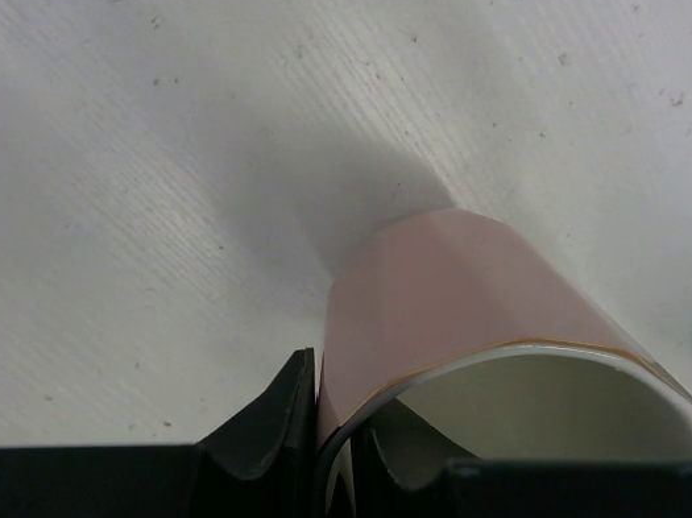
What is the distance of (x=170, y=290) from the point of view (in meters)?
0.206

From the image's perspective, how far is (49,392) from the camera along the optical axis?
0.701 feet

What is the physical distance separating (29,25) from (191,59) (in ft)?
0.164

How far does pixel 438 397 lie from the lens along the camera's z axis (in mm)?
170

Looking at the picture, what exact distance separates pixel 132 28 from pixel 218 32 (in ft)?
0.089

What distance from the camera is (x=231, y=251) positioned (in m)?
0.204

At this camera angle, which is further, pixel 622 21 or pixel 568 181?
pixel 568 181

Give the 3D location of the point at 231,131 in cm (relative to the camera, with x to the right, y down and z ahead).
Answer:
(-4.1, -4.6, 18.7)

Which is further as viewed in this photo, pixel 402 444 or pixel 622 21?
pixel 622 21

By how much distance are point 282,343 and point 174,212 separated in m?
0.072

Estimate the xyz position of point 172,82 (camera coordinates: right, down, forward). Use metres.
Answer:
(-0.059, -0.060, 0.177)

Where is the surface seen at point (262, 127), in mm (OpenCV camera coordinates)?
(-30, -47, 188)

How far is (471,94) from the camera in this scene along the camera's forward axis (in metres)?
0.198

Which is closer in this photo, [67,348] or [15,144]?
[15,144]

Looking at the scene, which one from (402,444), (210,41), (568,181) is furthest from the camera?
(568,181)

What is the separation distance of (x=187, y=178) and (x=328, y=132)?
5.4cm

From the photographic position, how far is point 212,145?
187mm

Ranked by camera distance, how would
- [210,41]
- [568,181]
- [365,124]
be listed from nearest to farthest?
[210,41], [365,124], [568,181]

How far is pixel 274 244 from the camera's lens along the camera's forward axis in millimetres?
206

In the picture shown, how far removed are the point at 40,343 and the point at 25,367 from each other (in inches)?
0.54

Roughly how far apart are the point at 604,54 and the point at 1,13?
209mm

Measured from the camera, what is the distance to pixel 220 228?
200 millimetres

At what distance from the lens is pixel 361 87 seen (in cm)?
18.9
